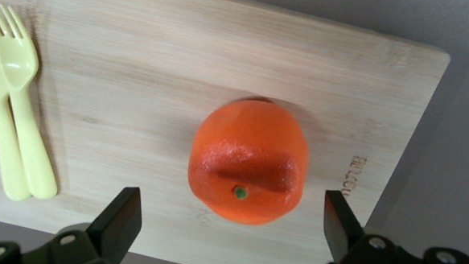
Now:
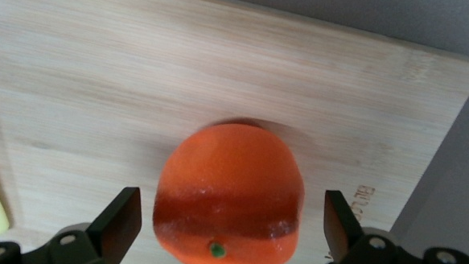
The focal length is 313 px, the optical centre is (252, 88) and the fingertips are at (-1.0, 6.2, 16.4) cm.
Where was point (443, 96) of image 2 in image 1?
[420, 80]
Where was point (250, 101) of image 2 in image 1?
[264, 82]
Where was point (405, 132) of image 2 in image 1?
[391, 109]
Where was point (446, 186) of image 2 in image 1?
[427, 159]
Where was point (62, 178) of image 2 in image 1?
[105, 149]
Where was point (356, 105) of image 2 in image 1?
[350, 86]
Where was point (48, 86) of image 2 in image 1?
[101, 69]
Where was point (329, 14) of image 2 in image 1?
[329, 13]
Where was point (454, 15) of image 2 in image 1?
[428, 15]
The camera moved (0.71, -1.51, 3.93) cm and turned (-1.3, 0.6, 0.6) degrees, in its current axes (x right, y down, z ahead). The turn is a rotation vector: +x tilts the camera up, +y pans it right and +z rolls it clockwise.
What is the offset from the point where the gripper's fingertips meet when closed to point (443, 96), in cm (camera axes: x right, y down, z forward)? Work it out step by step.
Same point in image 1: (420, 80)
Lens distortion: small
With the camera's turn undone = (420, 80) rotated by (1.3, -0.6, -0.6) degrees = (416, 71)
Shift in x = 416 − 443 = -27 px
Pixels from centre = 416 − 252 = 164 px
Depth = (focal length × move right − pixels from centre × move ahead) ÷ shift = (313 × 0.71 − 164 × 3.93) ÷ (-27) = (222.23 − 644.52) ÷ (-27) = -422.29 ÷ (-27) = 15.6 cm
Right of the camera = (x − centre x) × depth ÷ focal length = (443 − 252) × 15.6 ÷ 313 = 9.5 cm
Down from the camera = (y − centre y) × depth ÷ focal length = (96 − 88) × 15.6 ÷ 313 = 0.4 cm
Offset = (right, down, depth) − fingertips = (9.5, 0.4, 15.6) − (-1.0, 6.2, 16.4) = (10.5, -5.8, -0.8) cm
Between the fingers? no
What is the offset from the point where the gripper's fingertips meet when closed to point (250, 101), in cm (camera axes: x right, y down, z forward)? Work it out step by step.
Same point in image 1: (264, 82)
Lens distortion: small
With the camera's turn undone = (264, 82) rotated by (1.3, -0.6, -0.6) degrees = (261, 75)
Shift in y = 75 − 101 = -26 px
Pixels from centre = 75 − 88 = -13 px
Depth = (focal length × move down − pixels from centre × move ahead) ÷ shift = (313 × (-1.51) − (-13) × 3.93) ÷ (-26) = (-472.63 − (-51.09)) ÷ (-26) = -421.54 ÷ (-26) = 16.2 cm
Right of the camera = (x − centre x) × depth ÷ focal length = (250 − 252) × 16.2 ÷ 313 = -0.1 cm
Down from the camera = (y − centre y) × depth ÷ focal length = (101 − 88) × 16.2 ÷ 313 = 0.7 cm
Offset = (right, down, depth) − fingertips = (-0.1, 0.7, 16.2) − (-1.0, 6.2, 16.4) = (0.9, -5.5, -0.2) cm
Between the fingers? no
